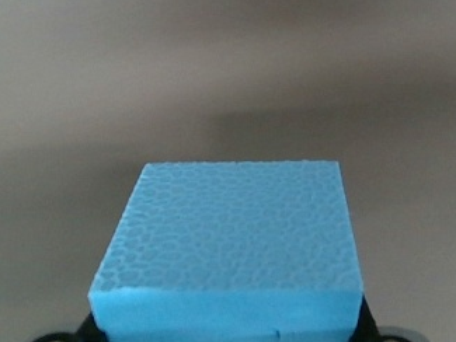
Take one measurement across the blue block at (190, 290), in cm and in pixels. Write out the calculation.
Physical size ≈ 5.8 cm
Edge pixels: (90, 290), (362, 290)
Size in the image = 362 − 90 = 272 px
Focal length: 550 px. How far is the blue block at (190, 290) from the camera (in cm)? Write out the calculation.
Distance from the camera = focal length × physical size / size in the image = 550 × 5.8 / 272 = 11.7 cm
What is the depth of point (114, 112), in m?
0.235
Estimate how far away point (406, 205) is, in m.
0.270
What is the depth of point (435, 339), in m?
0.302
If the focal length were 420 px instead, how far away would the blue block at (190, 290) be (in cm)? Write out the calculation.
Distance from the camera = focal length × physical size / size in the image = 420 × 5.8 / 272 = 9.0 cm
